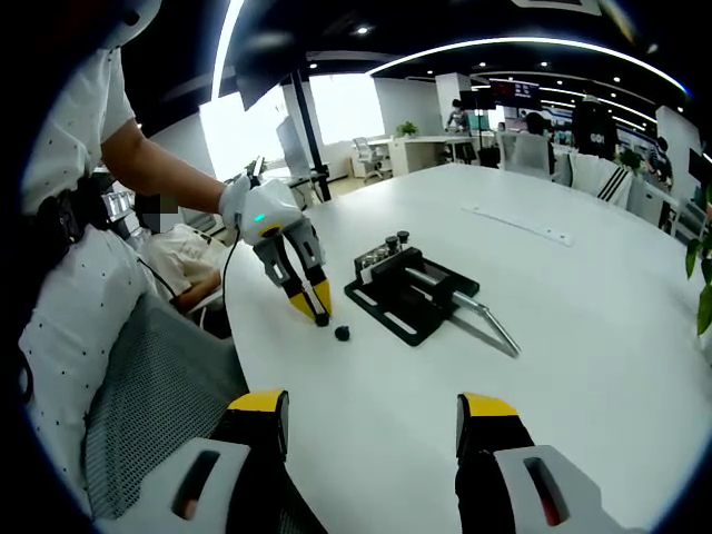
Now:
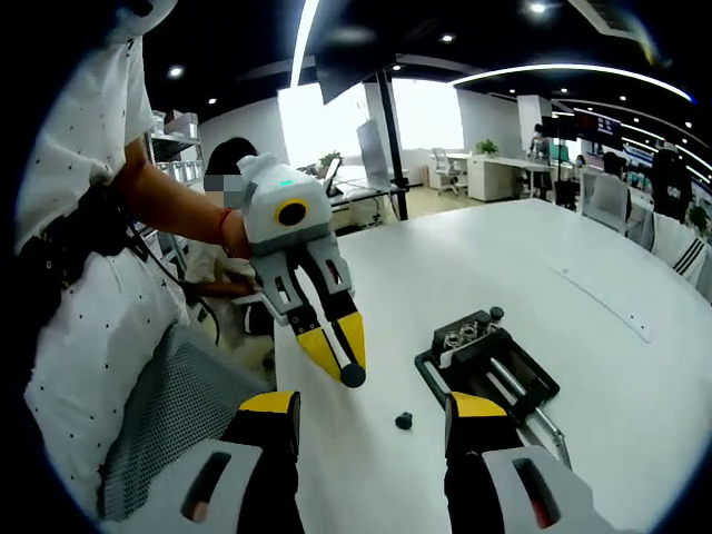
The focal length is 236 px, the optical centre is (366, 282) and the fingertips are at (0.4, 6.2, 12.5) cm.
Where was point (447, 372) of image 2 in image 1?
[372, 287]
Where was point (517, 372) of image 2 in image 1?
[432, 275]
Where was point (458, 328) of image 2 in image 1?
[373, 252]
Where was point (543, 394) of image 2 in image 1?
[461, 287]
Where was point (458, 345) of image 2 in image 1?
[374, 262]
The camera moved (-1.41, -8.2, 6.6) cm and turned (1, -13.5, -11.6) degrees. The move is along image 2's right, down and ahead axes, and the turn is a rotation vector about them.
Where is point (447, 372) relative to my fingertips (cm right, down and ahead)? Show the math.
Match in image 1: (372, 287)
Lens distortion: too large to triangulate
Estimated depth: about 25.5 cm
Right of the camera: about 9.6 cm
Down from the camera: about 10.6 cm
From the fingertips = (right, down, depth) - fingertips = (9.6, 10.6, 25.5) - (0.4, 6.2, 12.5) = (9.2, 4.4, 13.0) cm
Is that point where the fingertips would close? no
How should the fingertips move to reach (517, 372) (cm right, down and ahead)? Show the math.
Match in image 1: (432, 275)
Lens distortion: too large to triangulate
Estimated depth: about 21.6 cm
Right of the camera: about 17.2 cm
Down from the camera: about 10.2 cm
From the fingertips = (right, down, depth) - fingertips = (17.2, 10.2, 21.6) - (0.4, 6.2, 12.5) = (16.8, 4.0, 9.1) cm
Is that point where the fingertips would close? no
